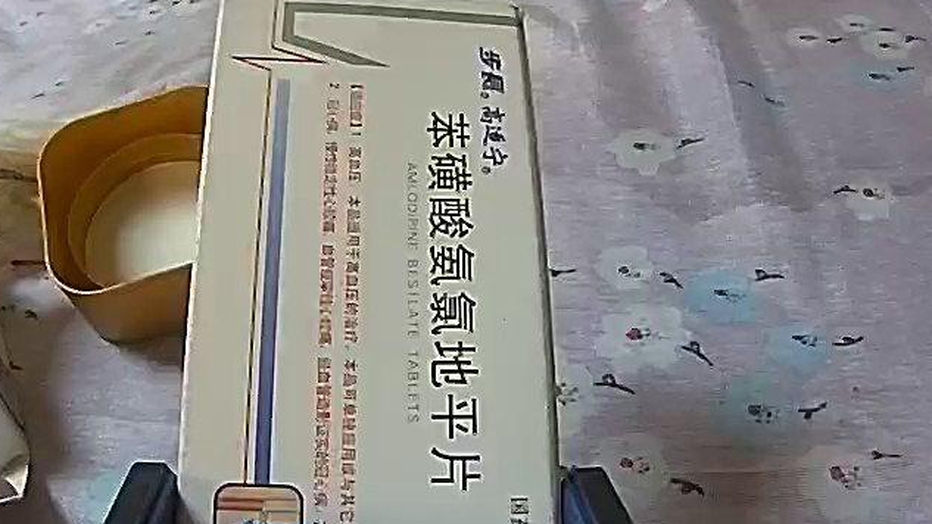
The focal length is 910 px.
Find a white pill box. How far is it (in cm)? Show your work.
Location: (373, 355)
Endpoints: (185, 350), (554, 358)
Size in the image = √((554 − 185)² + (358 − 350)²) = 369 px
Actual size ≈ 5.0 cm
Depth = focal length × actual size / size in the image = 910 × 5.0 / 369 = 12.3 cm
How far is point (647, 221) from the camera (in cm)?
25.7
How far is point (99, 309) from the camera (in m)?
0.244
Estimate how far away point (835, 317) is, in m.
0.208
